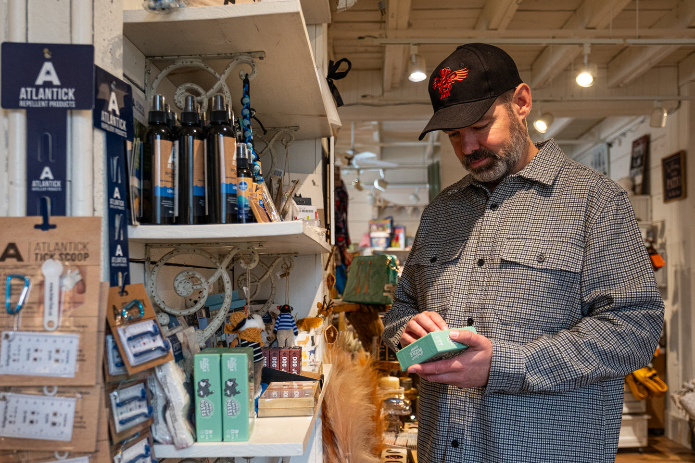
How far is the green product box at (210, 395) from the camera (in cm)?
104.4
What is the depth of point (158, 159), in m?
1.106
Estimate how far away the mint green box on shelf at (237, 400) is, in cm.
105.5
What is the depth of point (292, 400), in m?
1.248
